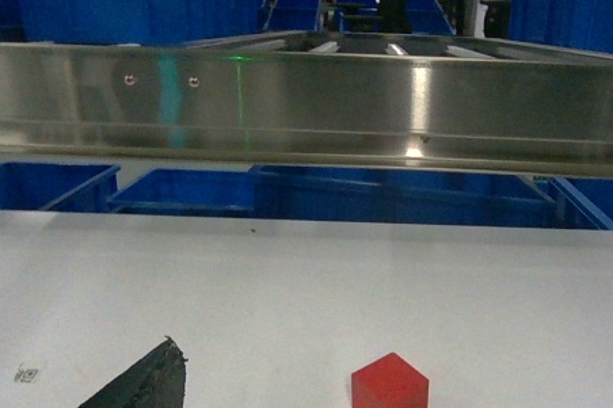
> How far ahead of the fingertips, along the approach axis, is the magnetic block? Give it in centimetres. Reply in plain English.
Roughly 15.5 centimeters.
